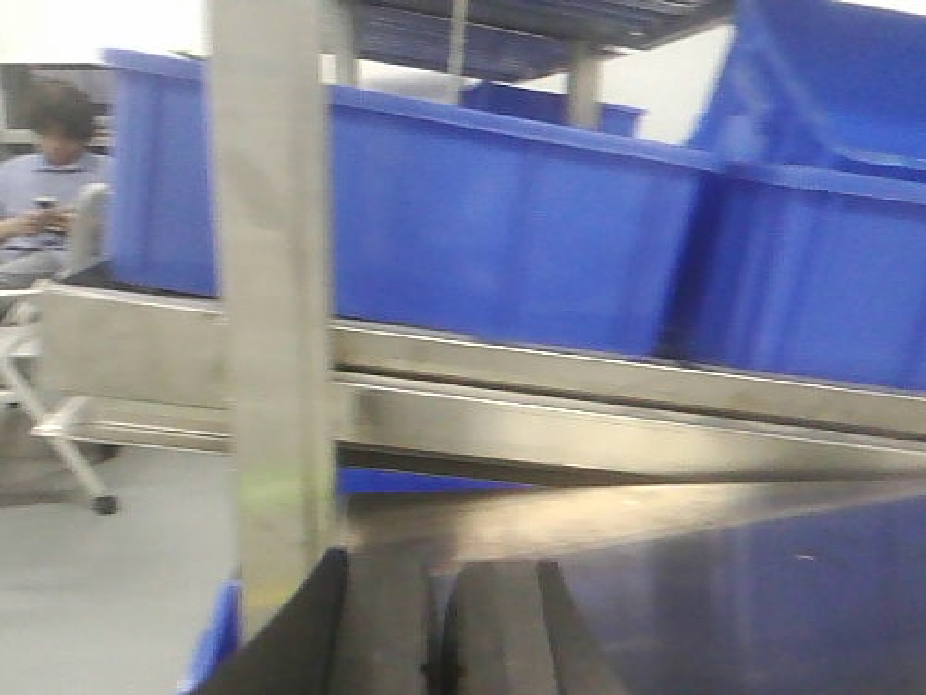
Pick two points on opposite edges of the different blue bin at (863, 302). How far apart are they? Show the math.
Real size: about 14.5 cm
Edges: (854, 382), (879, 178)
Apparent size = sqrt((879 - 854)^2 + (382 - 178)^2) = 206 px
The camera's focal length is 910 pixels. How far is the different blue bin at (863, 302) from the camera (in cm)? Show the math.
Depth = focal length * real size / apparent size = 910 * 14.5 / 206 = 64.1 cm
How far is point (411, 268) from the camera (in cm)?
69.1
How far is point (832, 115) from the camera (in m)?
0.955
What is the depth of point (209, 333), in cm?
55.6
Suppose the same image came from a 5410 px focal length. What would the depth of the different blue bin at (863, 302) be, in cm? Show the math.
Depth = focal length * real size / apparent size = 5410 * 14.5 / 206 = 380.8 cm
